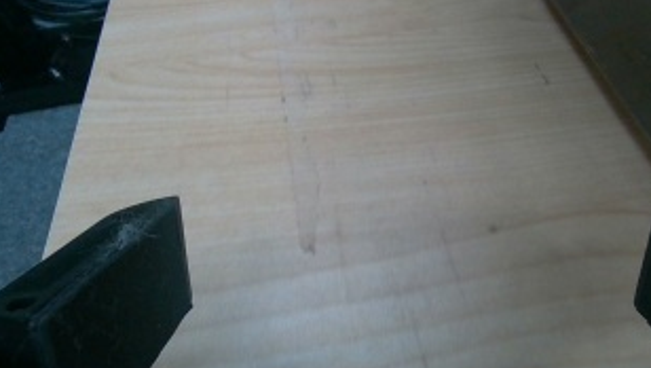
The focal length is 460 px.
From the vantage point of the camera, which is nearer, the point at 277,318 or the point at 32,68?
the point at 277,318

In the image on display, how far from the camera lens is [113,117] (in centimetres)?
18.3

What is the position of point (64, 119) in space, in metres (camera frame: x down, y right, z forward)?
(-0.144, -0.586, 1.101)

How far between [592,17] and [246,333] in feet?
0.59

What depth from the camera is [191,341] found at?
12.6 cm

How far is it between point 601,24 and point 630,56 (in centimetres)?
2.0

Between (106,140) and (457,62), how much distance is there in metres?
0.14

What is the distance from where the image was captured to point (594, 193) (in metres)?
0.14

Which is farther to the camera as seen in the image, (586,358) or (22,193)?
(22,193)

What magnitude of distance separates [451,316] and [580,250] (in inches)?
1.70

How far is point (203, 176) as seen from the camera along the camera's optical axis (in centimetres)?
16.0

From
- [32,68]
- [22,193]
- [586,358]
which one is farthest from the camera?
[32,68]

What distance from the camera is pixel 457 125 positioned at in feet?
0.52

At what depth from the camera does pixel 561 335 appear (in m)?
0.11

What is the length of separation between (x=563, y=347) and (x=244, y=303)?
8.6cm

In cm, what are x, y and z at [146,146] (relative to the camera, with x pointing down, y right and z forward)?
(-1.3, -6.3, 17.2)

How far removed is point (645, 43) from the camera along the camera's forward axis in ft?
0.56

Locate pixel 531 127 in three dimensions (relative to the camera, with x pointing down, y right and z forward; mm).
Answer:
(-19, 71, 153)

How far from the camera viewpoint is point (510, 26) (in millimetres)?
187

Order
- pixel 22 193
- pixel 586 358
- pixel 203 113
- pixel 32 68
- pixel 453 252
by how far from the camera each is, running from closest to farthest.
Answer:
pixel 586 358
pixel 453 252
pixel 203 113
pixel 22 193
pixel 32 68

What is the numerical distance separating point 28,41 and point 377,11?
1188 millimetres

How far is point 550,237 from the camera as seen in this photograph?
12.8 cm

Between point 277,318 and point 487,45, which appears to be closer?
point 277,318
